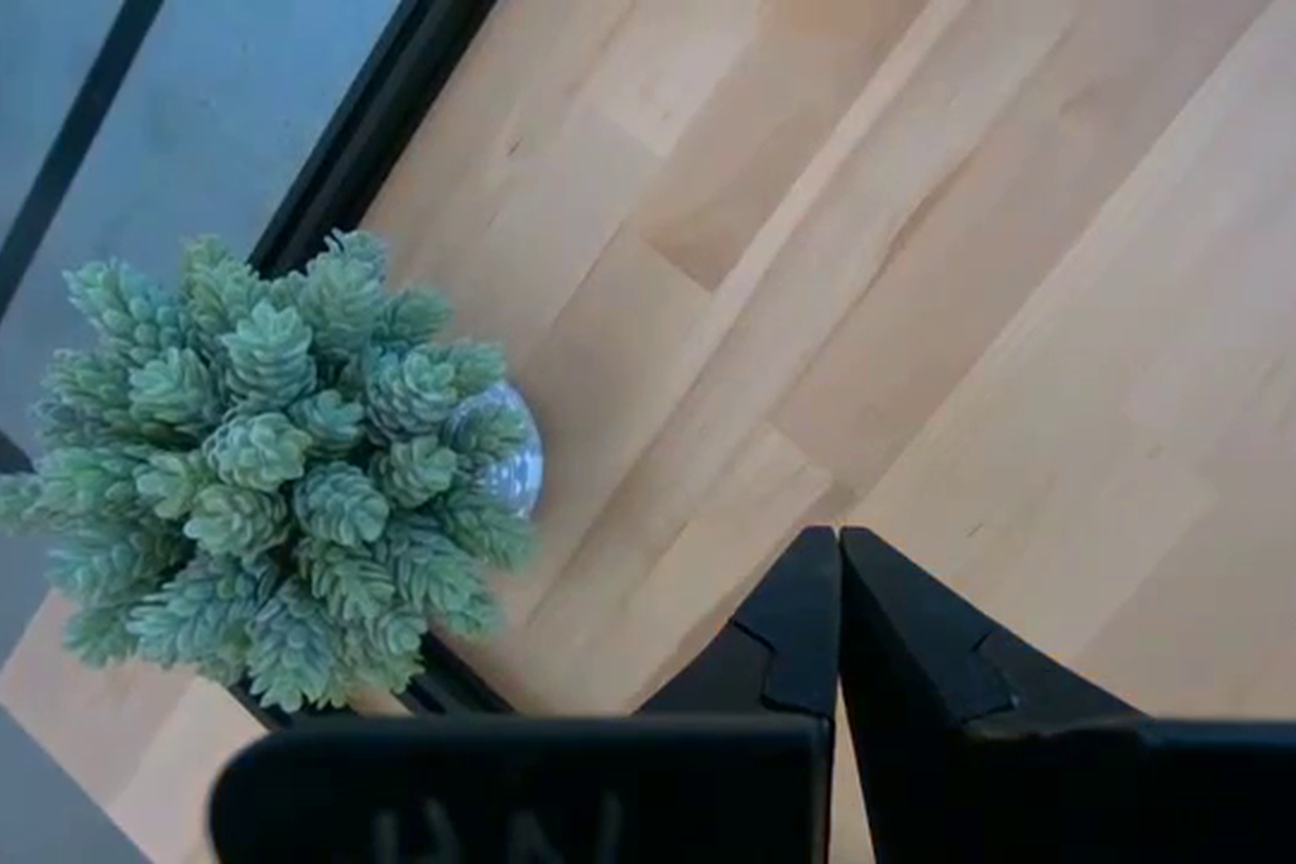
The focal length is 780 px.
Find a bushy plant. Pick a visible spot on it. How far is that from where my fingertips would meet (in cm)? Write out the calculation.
Where the fingertips would meet: at (831, 574), depth: about 11.0 cm
Bushy plant: at (255, 490), depth: about 19.6 cm
Forward = object depth - fingertip depth = 19.6 - 11.0 = 8.6 cm
Right of the fingertips: about -13.8 cm
Down from the fingertips: about -0.6 cm
Straight-line distance = sqrt(forward^2 + right^2 + down^2) = sqrt(8.6^2 + (-13.8)^2 + (-0.6)^2) = 16.3 cm
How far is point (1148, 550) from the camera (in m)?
0.27
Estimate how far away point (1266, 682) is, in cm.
26.6
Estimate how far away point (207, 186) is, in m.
1.26
